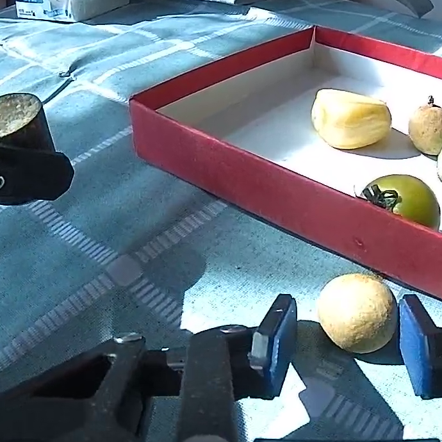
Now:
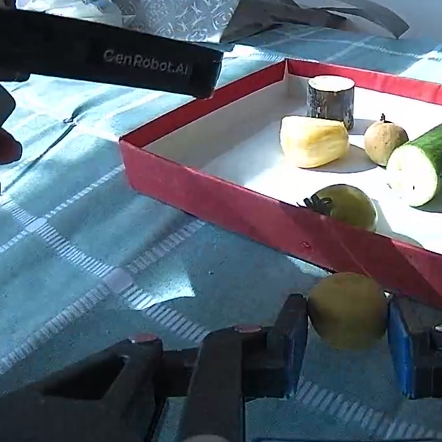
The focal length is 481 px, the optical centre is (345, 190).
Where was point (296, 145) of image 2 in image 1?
[334, 122]
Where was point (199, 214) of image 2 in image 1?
[221, 194]
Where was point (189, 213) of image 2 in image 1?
[209, 192]
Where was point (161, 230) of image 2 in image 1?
[175, 211]
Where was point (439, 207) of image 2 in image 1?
out of view
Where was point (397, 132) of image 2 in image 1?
out of view
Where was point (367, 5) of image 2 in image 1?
out of view
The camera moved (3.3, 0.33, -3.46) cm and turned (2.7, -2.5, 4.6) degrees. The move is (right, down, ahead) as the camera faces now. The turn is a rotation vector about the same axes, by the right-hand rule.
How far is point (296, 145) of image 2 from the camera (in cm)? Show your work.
In image 1: (334, 122)
Lens distortion: small
Corrected for the turn = (334, 122) rotated by (-2.7, 2.5, -4.6) degrees = (350, 145)
Parallax in x = 350 - 296 = 54 px
Pixels from centre = 350 - 345 = 5 px
Depth = (focal length * move right - pixels from centre * move ahead) / parallax = (481 * 3.3 - 5 * (-3.46)) / 54 = (1587.3 - (-17.3)) / 54 = 1604.6 / 54 = 29.7 cm
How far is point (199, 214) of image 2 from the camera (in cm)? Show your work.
In image 1: (221, 194)
Lens distortion: too large to triangulate
Depth by eye: about 25.2 cm
